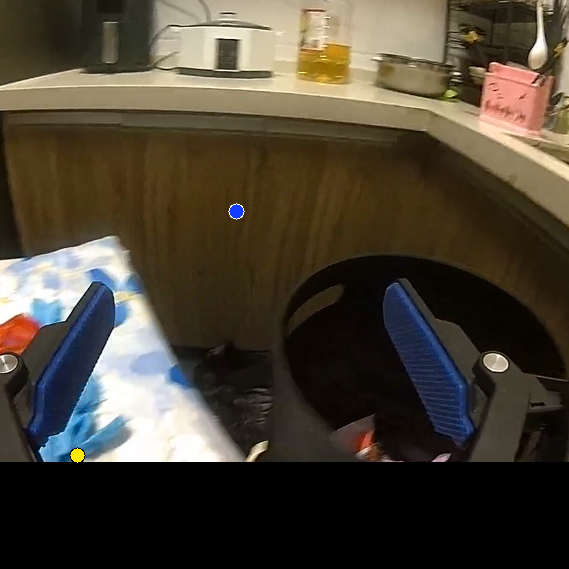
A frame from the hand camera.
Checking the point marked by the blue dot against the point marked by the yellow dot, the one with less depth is the point marked by the yellow dot.
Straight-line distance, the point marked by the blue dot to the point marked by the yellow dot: 63.8 cm.
